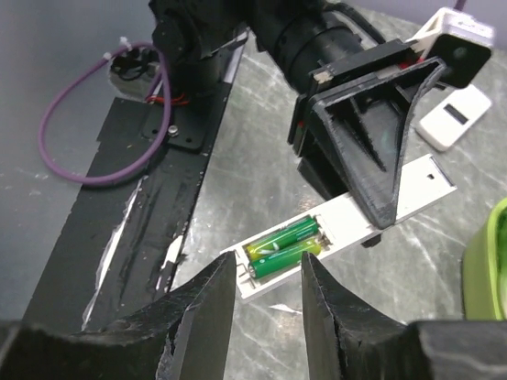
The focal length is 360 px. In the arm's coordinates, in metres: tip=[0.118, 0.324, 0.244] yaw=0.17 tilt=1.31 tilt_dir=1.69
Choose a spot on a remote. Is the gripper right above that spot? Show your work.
Remote: at (420, 188)
Going straight down, the gripper lands at: (253, 289)
Error right in the image ≈ 0.100 m
Error up in the image ≈ 0.066 m
Image right, in the arm's axes = (cos(yaw), sin(yaw)) = (cos(0.17), sin(0.17)) = (0.986, 0.169)
Image up, in the arm's axes = (-sin(yaw), cos(yaw)) = (-0.169, 0.986)
Move = error right × image right + error up × image up = 0.100 × (0.986, 0.169) + 0.066 × (-0.169, 0.986) = (0.087, 0.082) m
New position = tip + move = (0.118, 0.324) + (0.087, 0.082) = (0.205, 0.406) m
Length of the move = √(0.087² + 0.082²) = 0.120 m
Lined up (within 0.02 m)? 0.120 ≥ 0.02, so no
